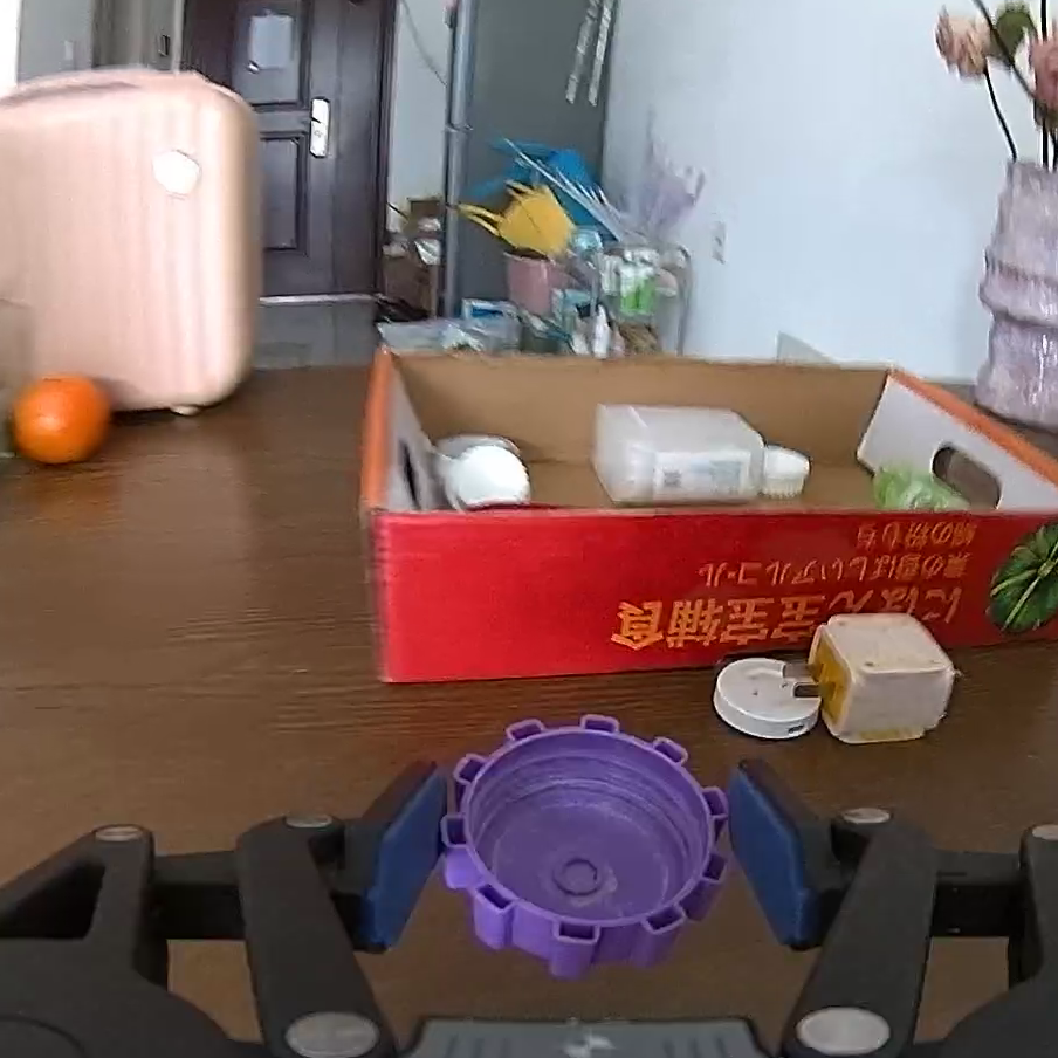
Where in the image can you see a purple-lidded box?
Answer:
I can't tell, because I don't see any purple-lidded box.
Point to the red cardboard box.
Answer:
(715,592)
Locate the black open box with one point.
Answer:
I can't see the black open box here.
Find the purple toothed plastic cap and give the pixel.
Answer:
(584,864)
